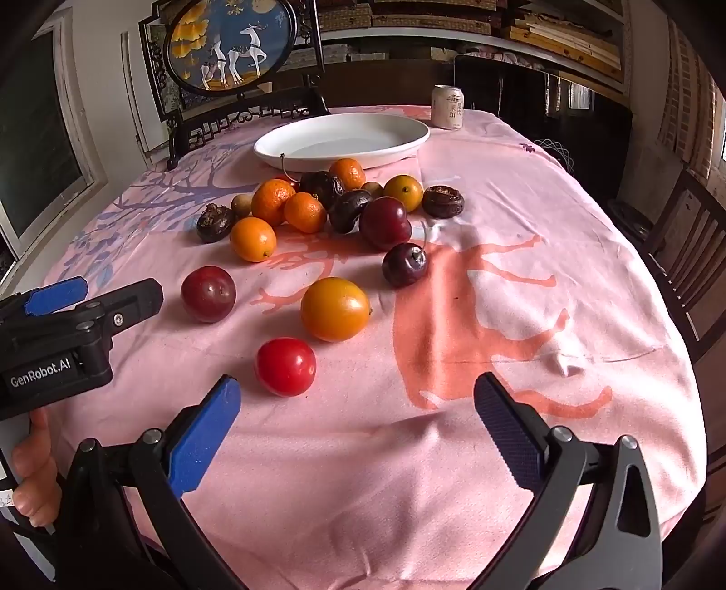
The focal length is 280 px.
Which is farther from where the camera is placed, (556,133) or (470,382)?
(556,133)

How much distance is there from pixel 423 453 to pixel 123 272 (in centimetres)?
33.0

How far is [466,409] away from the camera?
4.89 inches

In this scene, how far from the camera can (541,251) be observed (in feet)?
0.661

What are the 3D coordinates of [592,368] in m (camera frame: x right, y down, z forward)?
(0.143, 0.044, 0.123)

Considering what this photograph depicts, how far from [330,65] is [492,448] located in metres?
1.416

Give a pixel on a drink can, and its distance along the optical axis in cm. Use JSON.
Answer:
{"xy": [448, 107], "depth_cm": 42.3}

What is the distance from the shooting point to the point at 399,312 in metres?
0.171

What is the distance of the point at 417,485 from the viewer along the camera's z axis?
0.101 m

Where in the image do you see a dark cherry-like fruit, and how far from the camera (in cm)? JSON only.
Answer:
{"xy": [405, 263], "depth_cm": 17.2}

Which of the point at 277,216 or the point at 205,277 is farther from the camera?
the point at 277,216

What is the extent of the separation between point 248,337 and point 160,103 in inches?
25.89

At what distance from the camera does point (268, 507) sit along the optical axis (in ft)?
0.317

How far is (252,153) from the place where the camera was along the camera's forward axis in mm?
404

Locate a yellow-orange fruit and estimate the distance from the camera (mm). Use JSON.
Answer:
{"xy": [335, 309], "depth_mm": 144}

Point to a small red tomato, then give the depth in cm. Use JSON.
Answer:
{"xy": [285, 366], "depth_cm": 12.5}

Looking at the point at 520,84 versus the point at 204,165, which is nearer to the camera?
the point at 204,165

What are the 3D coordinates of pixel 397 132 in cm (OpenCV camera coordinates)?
(6.2, -26.8, 39.7)

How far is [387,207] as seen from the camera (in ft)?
0.639

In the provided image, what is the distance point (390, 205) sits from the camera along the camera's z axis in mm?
195

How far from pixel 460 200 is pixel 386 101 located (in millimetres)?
1124
